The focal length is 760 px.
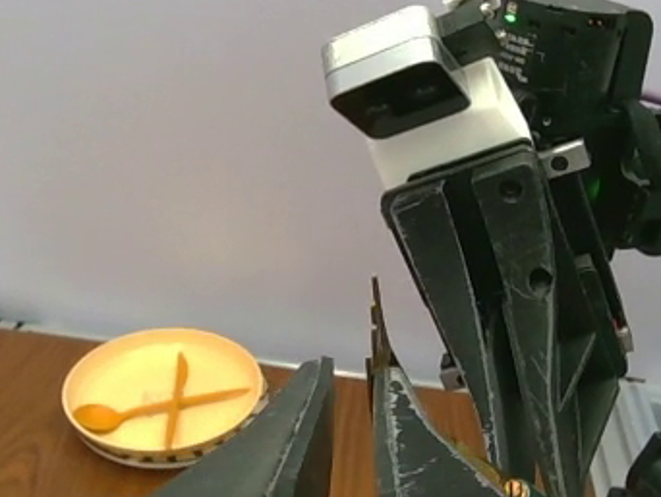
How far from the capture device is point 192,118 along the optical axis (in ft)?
2.756

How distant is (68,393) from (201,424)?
13.6cm

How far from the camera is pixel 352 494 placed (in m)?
0.723

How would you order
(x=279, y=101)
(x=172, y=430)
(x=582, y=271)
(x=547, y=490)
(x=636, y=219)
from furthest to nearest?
1. (x=279, y=101)
2. (x=172, y=430)
3. (x=636, y=219)
4. (x=582, y=271)
5. (x=547, y=490)

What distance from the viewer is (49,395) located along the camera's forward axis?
0.825m

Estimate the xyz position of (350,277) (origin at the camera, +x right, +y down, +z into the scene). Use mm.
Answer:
(25, 34, 898)

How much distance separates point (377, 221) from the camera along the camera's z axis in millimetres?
861

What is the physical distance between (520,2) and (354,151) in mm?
521

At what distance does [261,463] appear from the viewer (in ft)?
0.308

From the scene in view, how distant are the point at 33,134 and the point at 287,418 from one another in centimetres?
84.7

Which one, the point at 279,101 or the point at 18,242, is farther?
the point at 18,242

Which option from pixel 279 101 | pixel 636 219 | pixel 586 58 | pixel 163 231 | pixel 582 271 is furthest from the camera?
pixel 163 231

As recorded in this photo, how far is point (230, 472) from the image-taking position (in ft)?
0.298

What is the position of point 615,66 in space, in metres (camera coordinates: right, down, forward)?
(0.127, -0.081, 0.327)

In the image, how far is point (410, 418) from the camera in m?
0.113

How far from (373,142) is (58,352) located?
70.9 centimetres

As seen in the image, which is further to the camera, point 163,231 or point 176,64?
point 163,231

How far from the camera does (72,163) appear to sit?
2.913 ft

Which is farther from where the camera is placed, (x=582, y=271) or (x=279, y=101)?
(x=279, y=101)

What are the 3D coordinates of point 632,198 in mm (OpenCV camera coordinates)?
(145, -24, 351)

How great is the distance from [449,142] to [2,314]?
86.5 centimetres

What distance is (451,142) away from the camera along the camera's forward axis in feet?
0.918

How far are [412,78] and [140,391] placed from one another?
0.643 m
